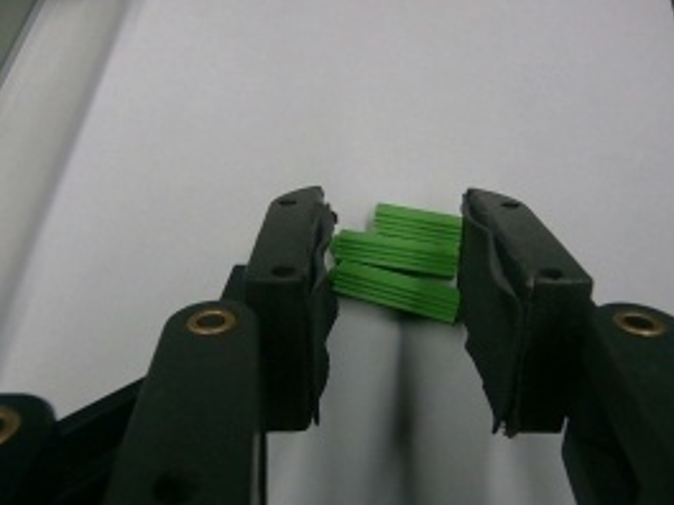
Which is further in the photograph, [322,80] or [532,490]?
[322,80]

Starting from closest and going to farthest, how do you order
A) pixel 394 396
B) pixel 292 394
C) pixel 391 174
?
pixel 292 394
pixel 394 396
pixel 391 174

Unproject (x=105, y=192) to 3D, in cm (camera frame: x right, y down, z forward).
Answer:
(-4.9, -1.3, 12.0)

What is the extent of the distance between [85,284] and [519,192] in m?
0.092

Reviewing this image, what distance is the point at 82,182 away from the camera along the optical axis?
0.121 metres

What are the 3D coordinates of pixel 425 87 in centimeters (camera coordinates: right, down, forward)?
(2.1, -4.0, 13.3)

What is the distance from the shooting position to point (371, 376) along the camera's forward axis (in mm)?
101

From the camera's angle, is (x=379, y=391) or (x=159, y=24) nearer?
(x=379, y=391)

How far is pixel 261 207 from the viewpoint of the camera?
0.118 m

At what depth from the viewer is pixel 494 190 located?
12.0 centimetres

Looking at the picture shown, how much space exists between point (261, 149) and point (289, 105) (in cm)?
1.4

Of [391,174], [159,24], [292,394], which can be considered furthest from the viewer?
[159,24]

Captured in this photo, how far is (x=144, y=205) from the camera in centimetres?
11.8

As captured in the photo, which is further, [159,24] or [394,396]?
[159,24]

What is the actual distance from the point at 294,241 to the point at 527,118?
7.9cm

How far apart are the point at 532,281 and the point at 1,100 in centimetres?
12.8

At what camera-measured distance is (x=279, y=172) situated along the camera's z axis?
0.122 meters

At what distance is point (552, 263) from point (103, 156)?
99 mm

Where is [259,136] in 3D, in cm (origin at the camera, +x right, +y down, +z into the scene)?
(-1.8, -2.6, 12.6)

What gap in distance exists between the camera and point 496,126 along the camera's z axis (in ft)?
0.420

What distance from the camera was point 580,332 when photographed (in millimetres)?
67

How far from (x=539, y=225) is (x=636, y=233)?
0.049 metres

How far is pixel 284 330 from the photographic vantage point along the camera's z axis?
0.070 m
